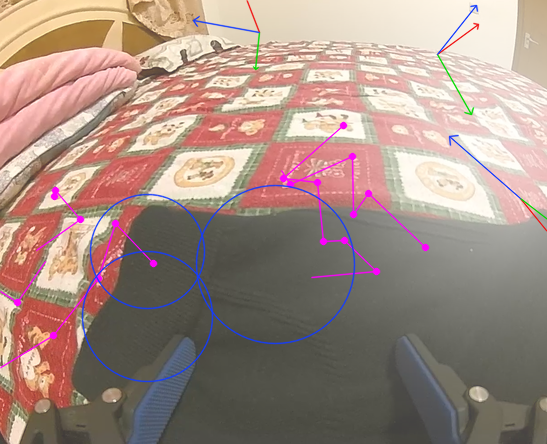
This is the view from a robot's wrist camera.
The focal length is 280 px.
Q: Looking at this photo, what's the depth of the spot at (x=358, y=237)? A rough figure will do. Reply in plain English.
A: The spot at (x=358, y=237) sits about 5 inches away.
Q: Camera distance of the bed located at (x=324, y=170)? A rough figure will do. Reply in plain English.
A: The camera is 8 inches from the bed located at (x=324, y=170).
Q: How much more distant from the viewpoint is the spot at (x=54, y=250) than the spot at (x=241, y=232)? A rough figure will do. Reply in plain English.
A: Something like 3 inches.
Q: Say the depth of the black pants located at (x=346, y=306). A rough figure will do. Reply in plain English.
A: 4 inches, roughly.
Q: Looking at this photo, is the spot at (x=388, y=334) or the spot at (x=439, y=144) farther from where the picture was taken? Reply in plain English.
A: The spot at (x=439, y=144) lies farther out.
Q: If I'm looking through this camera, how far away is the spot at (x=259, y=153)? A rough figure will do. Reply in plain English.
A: The depth is 9 inches.
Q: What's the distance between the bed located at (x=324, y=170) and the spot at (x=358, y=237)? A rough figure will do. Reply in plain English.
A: Just about 4 inches.
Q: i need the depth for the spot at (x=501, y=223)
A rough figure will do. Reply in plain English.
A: About 6 inches from the camera.
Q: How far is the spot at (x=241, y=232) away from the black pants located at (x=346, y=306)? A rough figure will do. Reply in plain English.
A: I get 2 inches.
